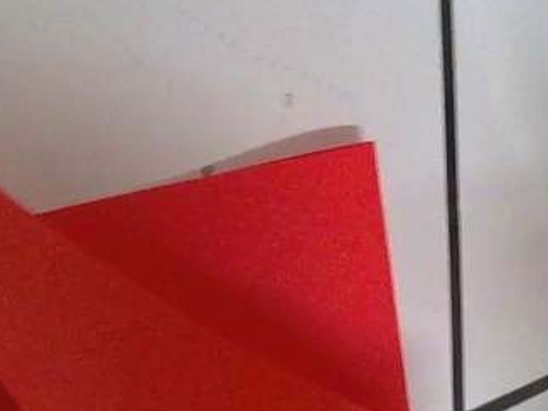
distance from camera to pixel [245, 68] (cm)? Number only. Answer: 10.4
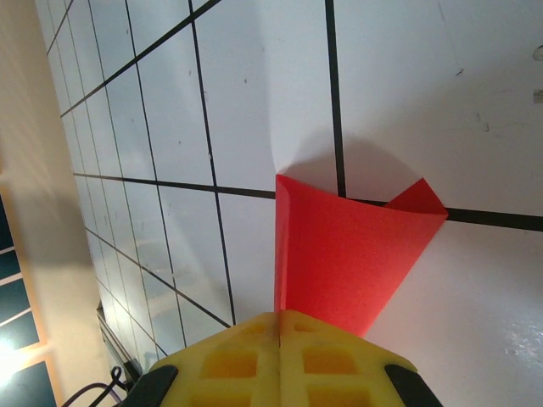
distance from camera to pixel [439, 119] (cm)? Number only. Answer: 9.9
